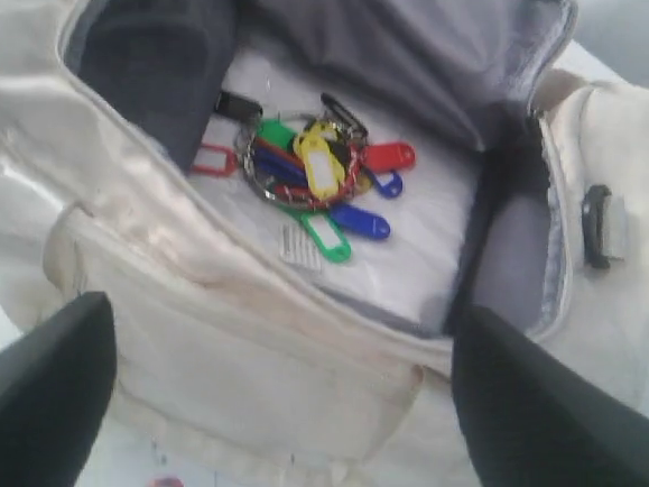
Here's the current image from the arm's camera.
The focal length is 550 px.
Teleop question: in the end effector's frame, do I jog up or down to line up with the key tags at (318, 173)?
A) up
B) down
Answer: B
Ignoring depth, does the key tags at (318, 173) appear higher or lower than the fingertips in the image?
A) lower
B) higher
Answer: B
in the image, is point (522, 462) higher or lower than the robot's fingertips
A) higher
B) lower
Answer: B
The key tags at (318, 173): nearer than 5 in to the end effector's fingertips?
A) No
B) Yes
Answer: A
